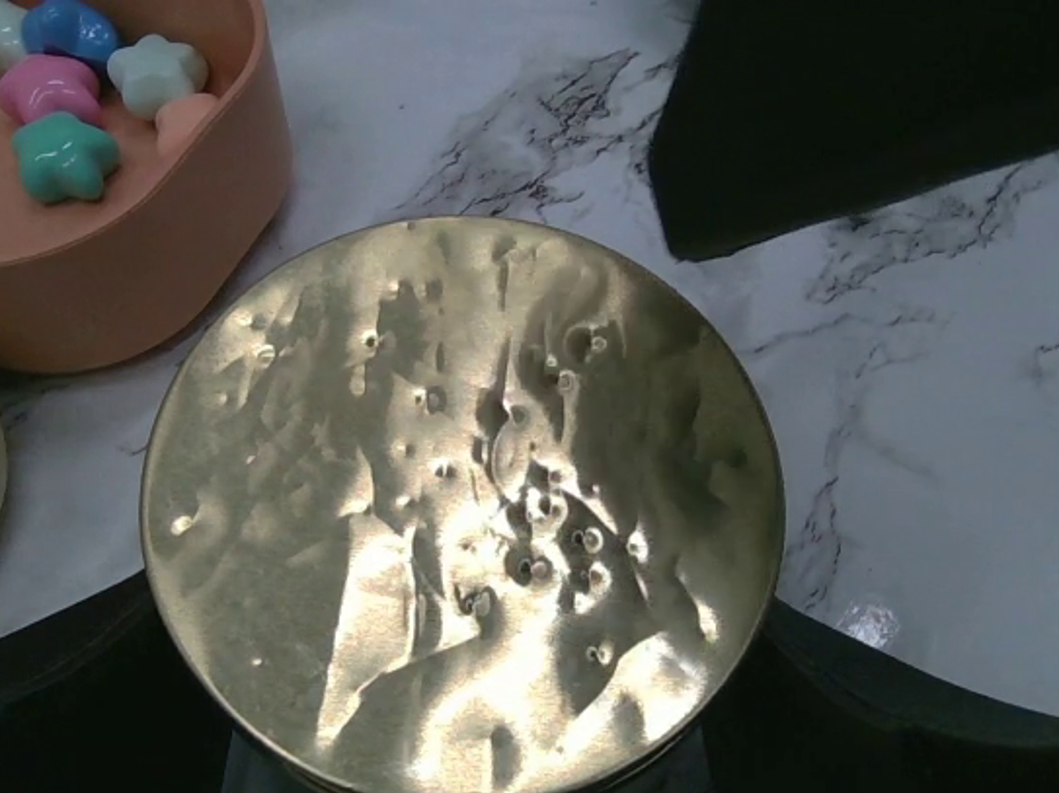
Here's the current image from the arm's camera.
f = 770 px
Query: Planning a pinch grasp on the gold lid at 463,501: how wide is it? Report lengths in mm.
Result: 79 mm.
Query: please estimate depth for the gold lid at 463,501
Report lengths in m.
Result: 0.095 m.
